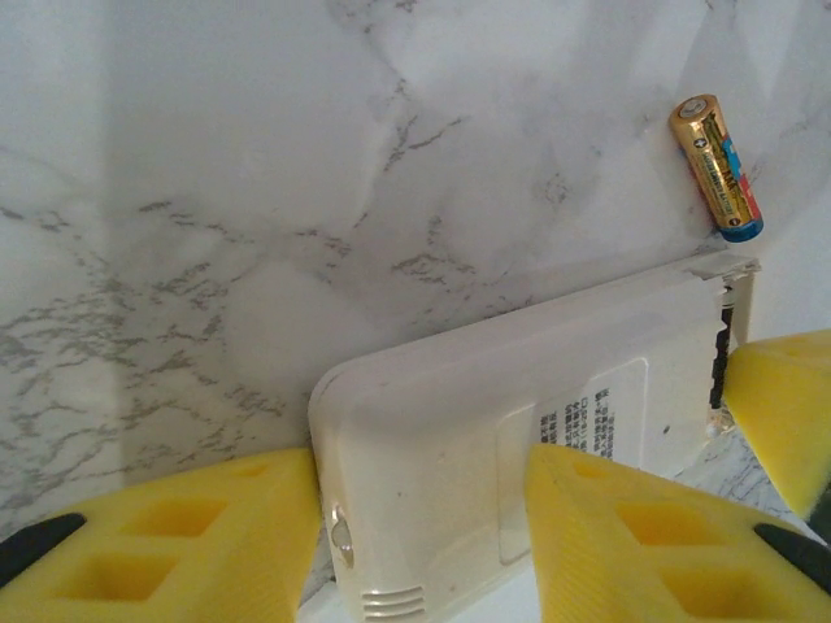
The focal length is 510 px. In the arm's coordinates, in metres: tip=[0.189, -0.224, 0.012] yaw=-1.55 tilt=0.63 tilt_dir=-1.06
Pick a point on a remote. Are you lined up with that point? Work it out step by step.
Remote: pixel (520, 375)
Spot straight below the gripper: (418, 467)
Offset right in the picture ≈ 0.013 m
Offset up in the picture ≈ 0.019 m
Picture right, in the arm's axes = (cos(yaw), sin(yaw)) = (cos(-1.55), sin(-1.55)) = (0.021, -1.000)
Picture up, in the arm's axes = (-sin(yaw), cos(yaw)) = (1.000, 0.021)
Move = offset right × picture right + offset up × picture up = 0.013 × (0.021, -1.000) + 0.019 × (1.000, 0.021) = (0.019, -0.013) m
Goal = tip + move = (0.189, -0.224) + (0.019, -0.013) = (0.208, -0.237) m
Length of the move = √(0.019² + (-0.013)²) = 0.023 m
Lined up (within 0.02 m)? 0.023 ≥ 0.02, so no
